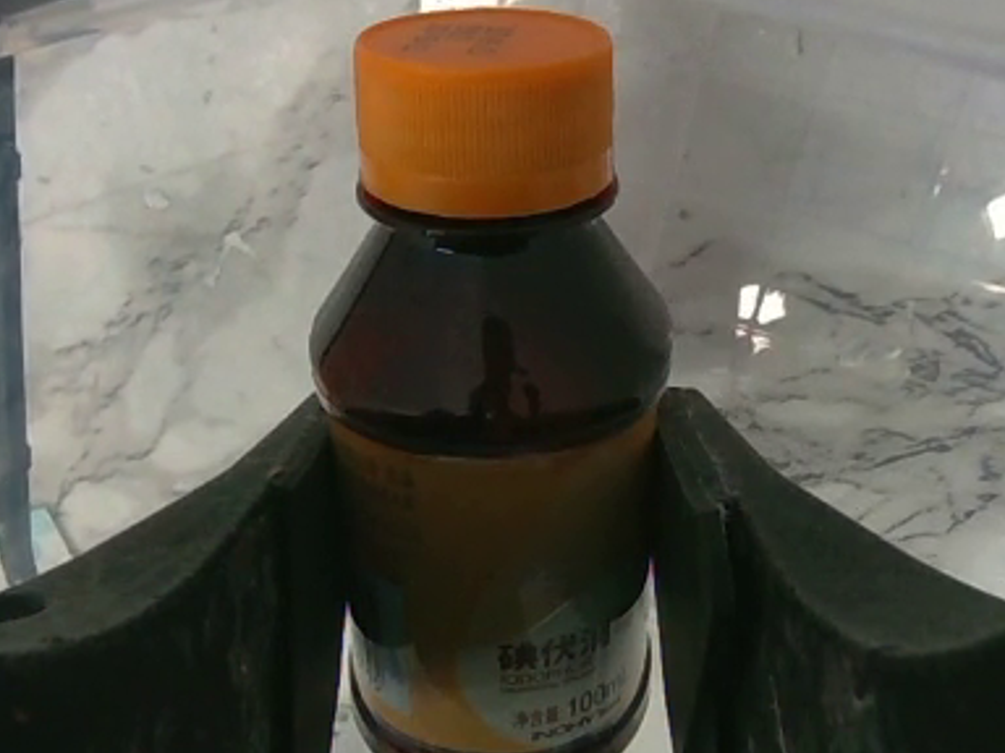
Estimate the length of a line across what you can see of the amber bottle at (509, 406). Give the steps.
True size ≈ 3.7 cm
Edge pixels: (325, 406), (652, 406)
Apparent size = 652 − 325 = 327 px
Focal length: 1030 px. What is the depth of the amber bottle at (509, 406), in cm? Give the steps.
Distance from the camera = focal length × true size ÷ apparent size = 1030 × 3.7 ÷ 327 = 11.7 cm
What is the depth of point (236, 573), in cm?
8.5
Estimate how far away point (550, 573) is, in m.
0.12
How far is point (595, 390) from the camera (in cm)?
11.2
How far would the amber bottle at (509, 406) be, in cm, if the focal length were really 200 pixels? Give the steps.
Distance from the camera = focal length × true size ÷ apparent size = 200 × 3.7 ÷ 327 = 2.3 cm
